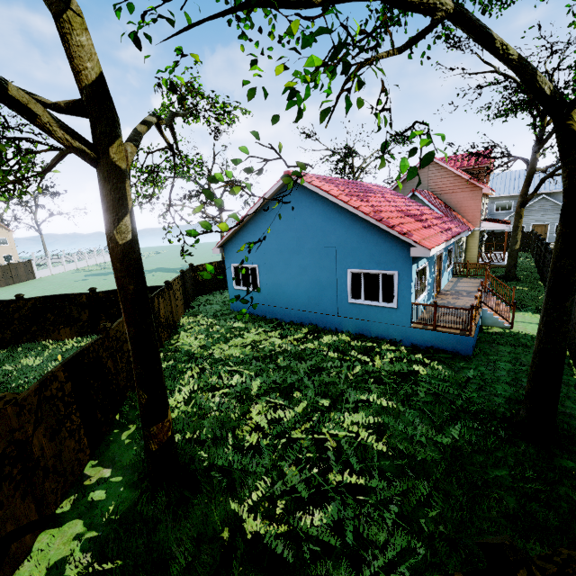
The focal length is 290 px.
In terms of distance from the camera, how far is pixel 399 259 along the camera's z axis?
1051 cm

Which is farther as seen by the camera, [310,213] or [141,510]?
[310,213]

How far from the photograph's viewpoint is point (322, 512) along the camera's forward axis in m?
5.27

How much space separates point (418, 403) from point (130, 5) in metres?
9.03

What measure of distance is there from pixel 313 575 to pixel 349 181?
15584mm

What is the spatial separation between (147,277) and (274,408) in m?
28.5

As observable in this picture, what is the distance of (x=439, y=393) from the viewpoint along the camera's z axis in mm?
7980

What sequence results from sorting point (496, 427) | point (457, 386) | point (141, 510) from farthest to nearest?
1. point (457, 386)
2. point (496, 427)
3. point (141, 510)

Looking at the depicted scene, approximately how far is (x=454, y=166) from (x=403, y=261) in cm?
1913

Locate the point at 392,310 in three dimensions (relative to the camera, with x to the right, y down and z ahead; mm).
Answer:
(4030, 882, 11070)

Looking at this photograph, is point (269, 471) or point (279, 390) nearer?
point (269, 471)

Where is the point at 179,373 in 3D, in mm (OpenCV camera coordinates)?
(-3854, 3022, 10234)

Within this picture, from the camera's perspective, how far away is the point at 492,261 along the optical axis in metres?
23.7

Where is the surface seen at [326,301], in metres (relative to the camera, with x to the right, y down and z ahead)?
(1.70, 0.58, 12.80)

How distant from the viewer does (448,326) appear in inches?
397

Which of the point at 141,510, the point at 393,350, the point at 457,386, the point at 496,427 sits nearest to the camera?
the point at 141,510

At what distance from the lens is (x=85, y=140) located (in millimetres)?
3908

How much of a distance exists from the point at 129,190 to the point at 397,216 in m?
10.2

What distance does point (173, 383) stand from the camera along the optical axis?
30.1 feet

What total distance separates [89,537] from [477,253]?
28128 mm

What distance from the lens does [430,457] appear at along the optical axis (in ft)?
19.2

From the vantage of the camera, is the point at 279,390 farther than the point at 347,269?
No

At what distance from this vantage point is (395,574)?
4.12m
